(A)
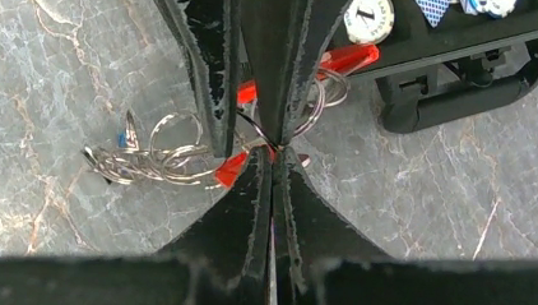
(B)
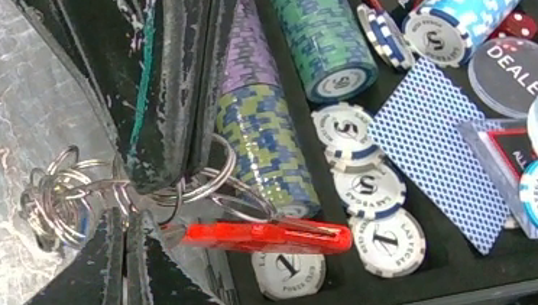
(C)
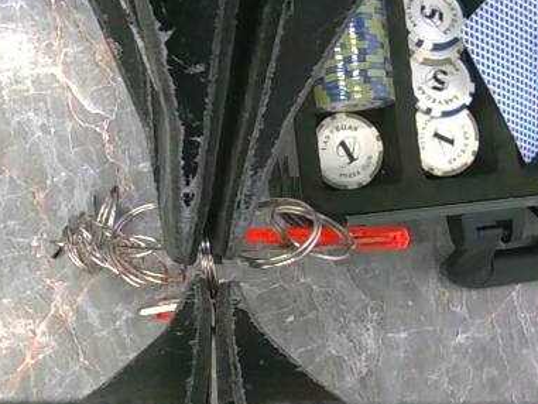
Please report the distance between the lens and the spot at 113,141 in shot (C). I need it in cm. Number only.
32.8
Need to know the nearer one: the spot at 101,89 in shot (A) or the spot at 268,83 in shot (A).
spot at 268,83 in shot (A)
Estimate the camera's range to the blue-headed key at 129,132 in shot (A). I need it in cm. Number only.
34.9
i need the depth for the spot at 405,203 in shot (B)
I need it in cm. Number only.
34.8
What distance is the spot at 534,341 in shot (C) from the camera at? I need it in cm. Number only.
38.9
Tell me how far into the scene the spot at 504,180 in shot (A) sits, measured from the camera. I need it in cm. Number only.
43.3
